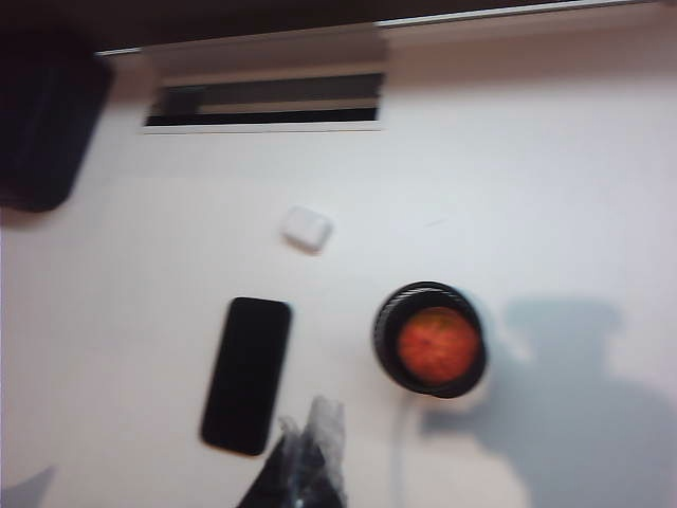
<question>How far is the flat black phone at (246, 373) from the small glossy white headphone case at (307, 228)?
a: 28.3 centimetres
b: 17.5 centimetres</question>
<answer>b</answer>
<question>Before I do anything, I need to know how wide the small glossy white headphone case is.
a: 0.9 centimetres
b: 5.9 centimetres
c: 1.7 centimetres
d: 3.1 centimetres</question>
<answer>b</answer>
